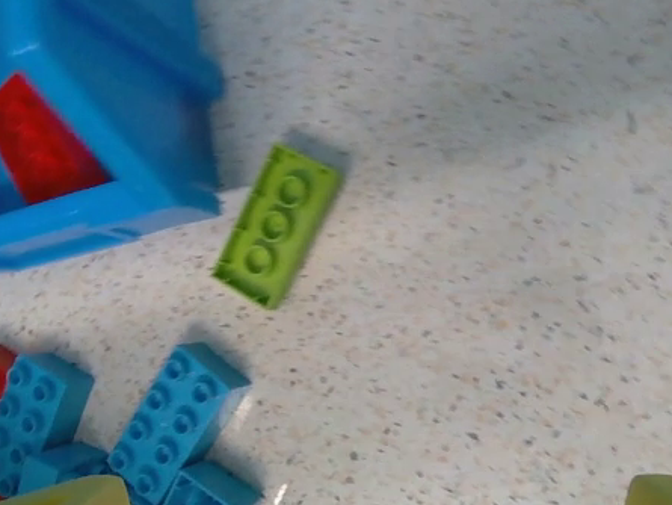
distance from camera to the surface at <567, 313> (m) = 0.218
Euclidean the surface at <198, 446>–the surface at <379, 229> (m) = 0.120
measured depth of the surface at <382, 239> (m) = 0.246
